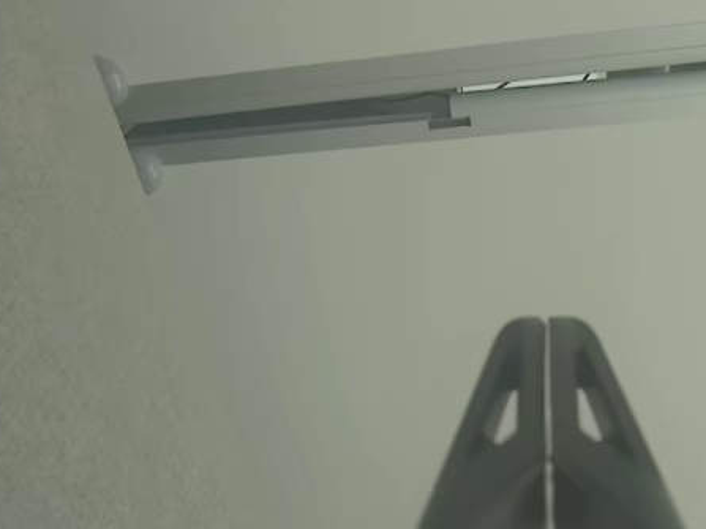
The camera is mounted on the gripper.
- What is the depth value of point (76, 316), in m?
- 0.317 m
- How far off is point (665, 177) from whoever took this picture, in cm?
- 64.8 cm
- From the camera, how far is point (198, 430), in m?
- 0.420 m
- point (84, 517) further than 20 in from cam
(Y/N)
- N
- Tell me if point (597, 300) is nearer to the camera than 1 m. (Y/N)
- Y
